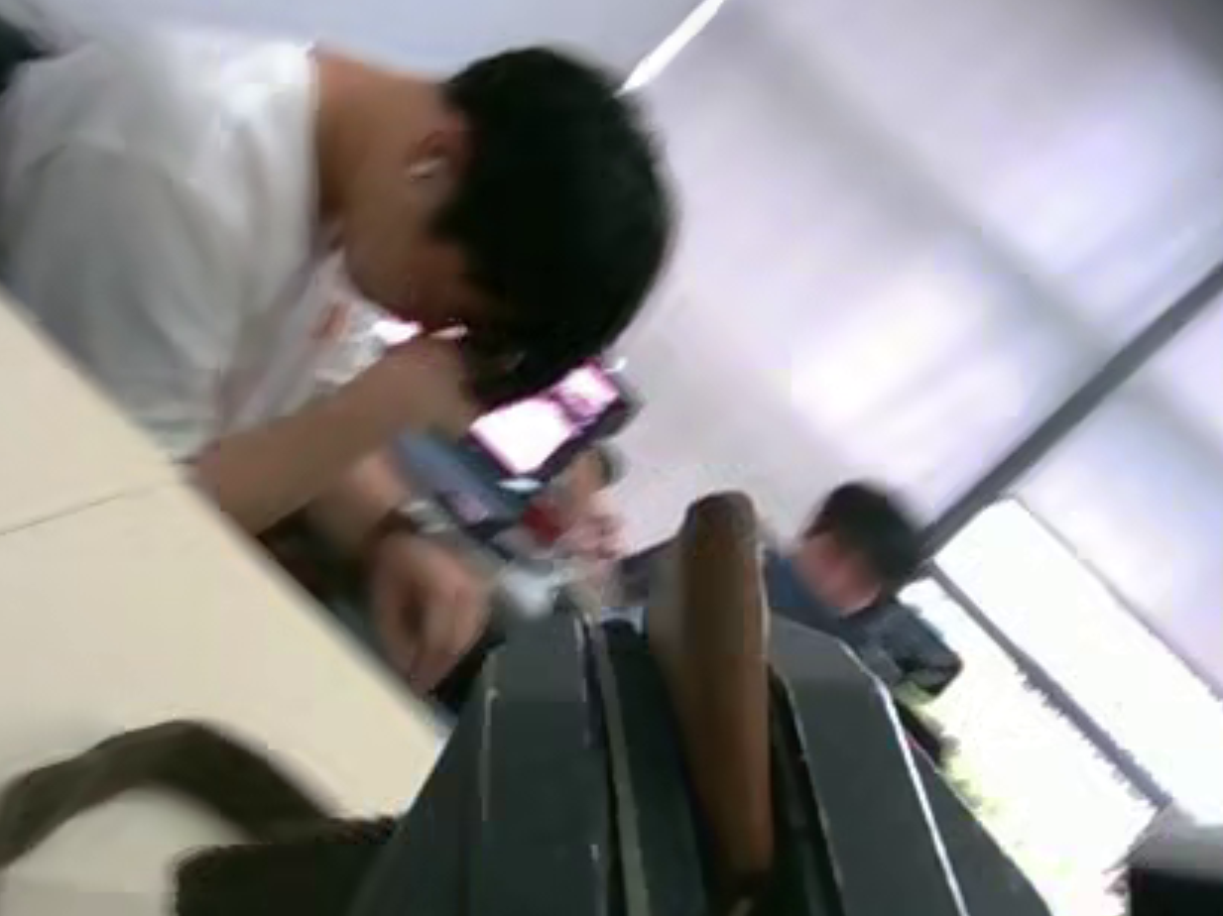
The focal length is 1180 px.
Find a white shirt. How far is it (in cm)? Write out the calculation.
Pixel: (135, 188)
Opposite edges: (110, 42), (192, 457)
Size in the image = √((192 - 110)² + (457 - 42)²) = 423 px
Real size ≈ 28.4 cm
Depth = focal length · real size / size in the image = 1180 · 28.4 / 423 = 79.2 cm
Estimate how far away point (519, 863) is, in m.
0.063
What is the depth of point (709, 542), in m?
0.080
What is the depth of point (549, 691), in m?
0.074
